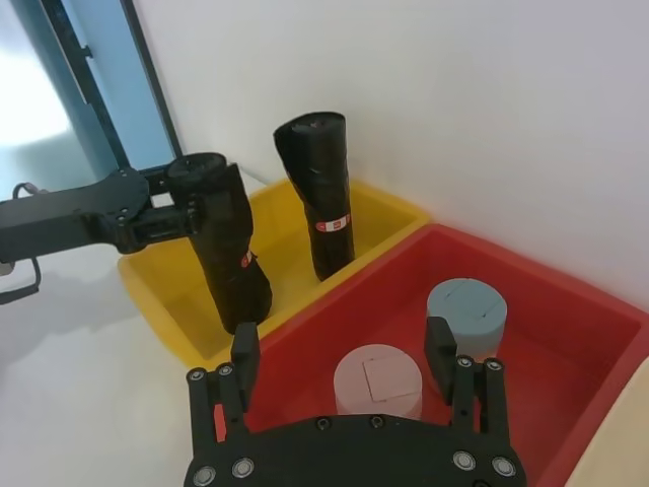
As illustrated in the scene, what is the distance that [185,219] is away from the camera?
10.38 inches

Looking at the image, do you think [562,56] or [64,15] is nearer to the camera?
[562,56]

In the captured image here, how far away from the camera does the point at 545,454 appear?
25.2 centimetres

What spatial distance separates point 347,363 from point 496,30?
233mm

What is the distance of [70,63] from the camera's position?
1.385 m

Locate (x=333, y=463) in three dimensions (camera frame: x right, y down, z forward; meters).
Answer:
(0.003, 0.056, 0.101)

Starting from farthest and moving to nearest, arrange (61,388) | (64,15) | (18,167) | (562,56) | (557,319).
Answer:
1. (18,167)
2. (64,15)
3. (61,388)
4. (557,319)
5. (562,56)

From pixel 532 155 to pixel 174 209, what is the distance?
250mm

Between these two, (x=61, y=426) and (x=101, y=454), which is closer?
(x=101, y=454)

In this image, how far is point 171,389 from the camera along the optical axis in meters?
0.335

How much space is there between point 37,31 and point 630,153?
6.119 ft

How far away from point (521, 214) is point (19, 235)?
0.358 meters

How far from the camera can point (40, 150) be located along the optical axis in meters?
1.678

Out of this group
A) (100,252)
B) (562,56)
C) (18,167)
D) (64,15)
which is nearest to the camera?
(562,56)

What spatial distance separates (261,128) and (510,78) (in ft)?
1.200

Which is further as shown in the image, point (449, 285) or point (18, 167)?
point (18, 167)

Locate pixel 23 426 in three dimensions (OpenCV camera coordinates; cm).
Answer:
(-25.3, 15.5, 33.7)

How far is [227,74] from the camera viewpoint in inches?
22.28

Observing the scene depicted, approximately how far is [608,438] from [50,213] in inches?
13.75

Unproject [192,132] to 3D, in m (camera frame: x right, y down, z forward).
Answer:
(-0.254, -0.218, 0.779)

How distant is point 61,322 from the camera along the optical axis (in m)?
0.422

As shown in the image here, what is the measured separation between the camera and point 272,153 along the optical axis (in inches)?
22.31

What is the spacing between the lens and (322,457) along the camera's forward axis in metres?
0.103
